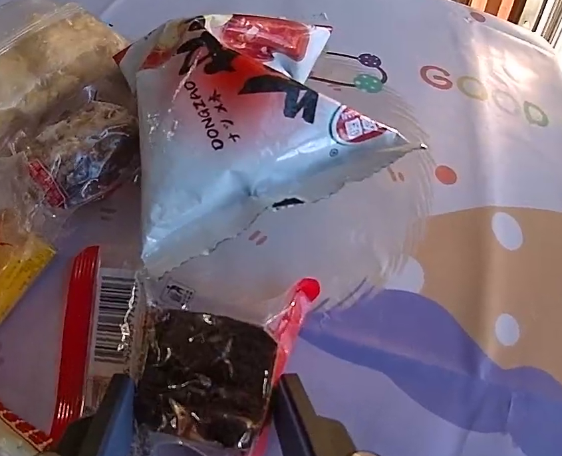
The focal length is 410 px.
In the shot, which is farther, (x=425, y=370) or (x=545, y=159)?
(x=545, y=159)

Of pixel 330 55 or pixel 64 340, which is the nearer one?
pixel 64 340

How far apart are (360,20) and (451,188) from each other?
0.429 feet

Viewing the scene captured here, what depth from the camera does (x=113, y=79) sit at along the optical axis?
0.160 meters

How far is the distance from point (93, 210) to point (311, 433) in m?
0.126

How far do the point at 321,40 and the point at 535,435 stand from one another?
0.564 feet

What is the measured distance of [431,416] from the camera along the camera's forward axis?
121 millimetres

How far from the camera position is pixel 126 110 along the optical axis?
150 millimetres

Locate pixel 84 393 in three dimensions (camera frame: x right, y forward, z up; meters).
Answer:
(-0.067, 0.120, -0.057)

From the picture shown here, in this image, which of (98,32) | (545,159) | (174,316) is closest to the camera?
(174,316)

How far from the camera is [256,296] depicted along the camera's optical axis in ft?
0.464

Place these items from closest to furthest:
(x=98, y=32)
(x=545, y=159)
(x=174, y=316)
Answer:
(x=174, y=316), (x=98, y=32), (x=545, y=159)

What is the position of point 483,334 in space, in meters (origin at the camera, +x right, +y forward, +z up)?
(0.078, 0.136, -0.036)

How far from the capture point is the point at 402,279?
14.6 centimetres

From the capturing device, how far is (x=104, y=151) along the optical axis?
0.461 ft

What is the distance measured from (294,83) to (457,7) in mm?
225

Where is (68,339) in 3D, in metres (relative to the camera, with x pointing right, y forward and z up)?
(-0.077, 0.129, -0.040)

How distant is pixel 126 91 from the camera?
0.157 m

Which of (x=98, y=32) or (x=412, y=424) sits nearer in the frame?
(x=412, y=424)

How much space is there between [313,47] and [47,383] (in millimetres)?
163

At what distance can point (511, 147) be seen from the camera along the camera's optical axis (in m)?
0.183

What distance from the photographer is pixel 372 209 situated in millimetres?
161

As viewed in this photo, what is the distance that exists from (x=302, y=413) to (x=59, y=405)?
0.088 metres
